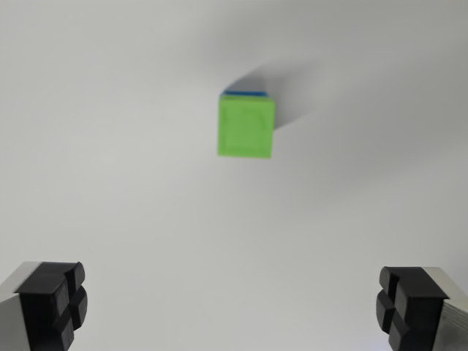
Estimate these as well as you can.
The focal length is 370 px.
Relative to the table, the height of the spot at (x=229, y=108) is 107mm.
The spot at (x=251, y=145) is 106mm above the table.
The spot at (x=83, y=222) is 0mm above the table.
